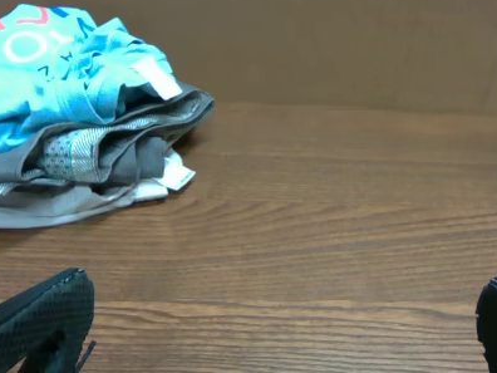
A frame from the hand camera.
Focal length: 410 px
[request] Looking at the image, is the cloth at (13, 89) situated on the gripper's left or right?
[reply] Left.
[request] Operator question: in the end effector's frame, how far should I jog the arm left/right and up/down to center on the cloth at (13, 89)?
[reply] Left by 0.224 meters, down by 0.030 meters.
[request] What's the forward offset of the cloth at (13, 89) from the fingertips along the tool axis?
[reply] About 0.244 meters.
